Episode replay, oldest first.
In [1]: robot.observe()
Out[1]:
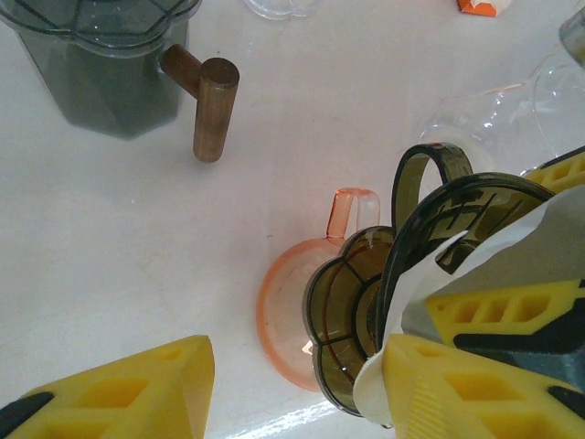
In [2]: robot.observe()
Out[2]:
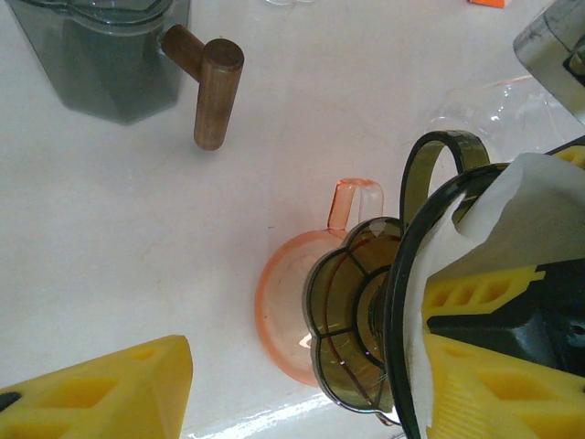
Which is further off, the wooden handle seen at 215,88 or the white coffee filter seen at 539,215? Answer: the wooden handle
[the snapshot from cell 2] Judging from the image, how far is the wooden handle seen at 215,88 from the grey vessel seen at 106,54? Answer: 5.3 centimetres
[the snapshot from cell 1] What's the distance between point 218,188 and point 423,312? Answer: 17.0 centimetres
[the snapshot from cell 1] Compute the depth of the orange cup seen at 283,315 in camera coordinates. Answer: 25.1 centimetres
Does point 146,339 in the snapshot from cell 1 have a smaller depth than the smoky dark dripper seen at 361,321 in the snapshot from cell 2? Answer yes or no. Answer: no
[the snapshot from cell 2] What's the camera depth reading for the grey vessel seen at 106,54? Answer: 17.0 centimetres
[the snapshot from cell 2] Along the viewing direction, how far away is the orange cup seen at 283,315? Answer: 24.5 centimetres
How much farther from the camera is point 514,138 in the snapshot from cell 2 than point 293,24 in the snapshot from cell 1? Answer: 5.5 centimetres
